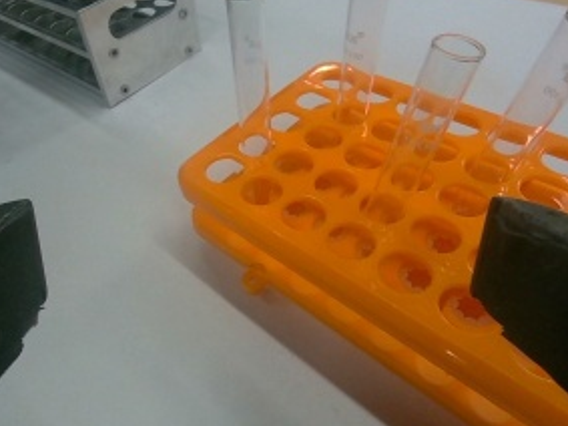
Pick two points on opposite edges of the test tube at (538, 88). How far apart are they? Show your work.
True size ≈ 1.5 cm
Opposite edges: (526, 79), (562, 105)
Size in the image = √((562 − 526)² + (105 − 79)²) = 44 px
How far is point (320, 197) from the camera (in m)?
0.18
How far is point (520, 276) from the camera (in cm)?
7.5
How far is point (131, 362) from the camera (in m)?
0.20
